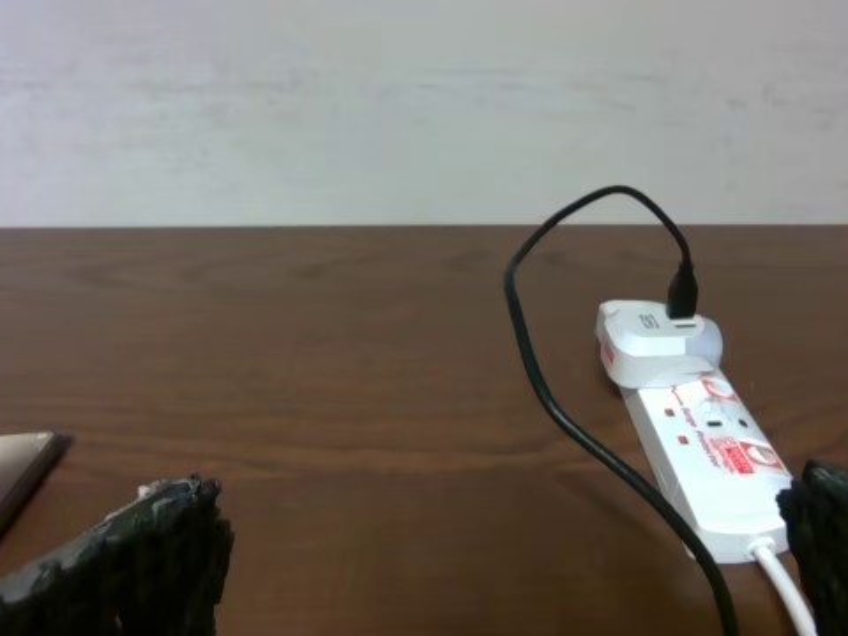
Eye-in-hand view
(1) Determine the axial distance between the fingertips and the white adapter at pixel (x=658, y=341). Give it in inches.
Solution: About 9.3 inches along the axis.
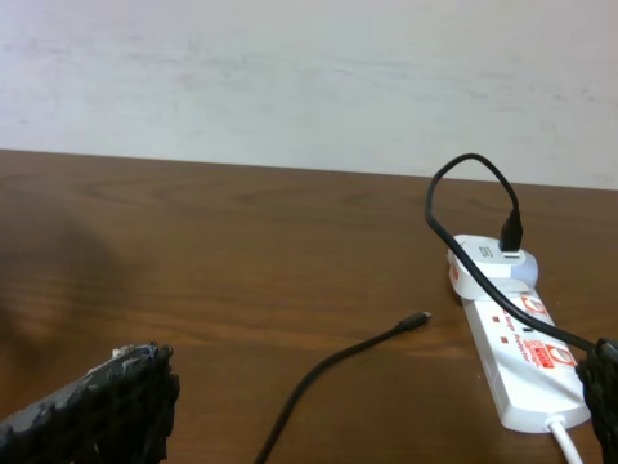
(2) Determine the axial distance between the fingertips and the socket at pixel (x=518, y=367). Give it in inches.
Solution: About 5.9 inches along the axis.
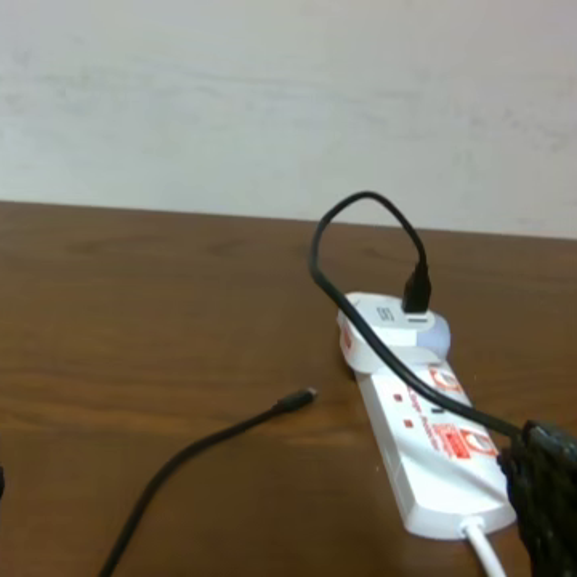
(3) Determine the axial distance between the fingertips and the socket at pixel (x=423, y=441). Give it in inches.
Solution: About 6.4 inches along the axis.
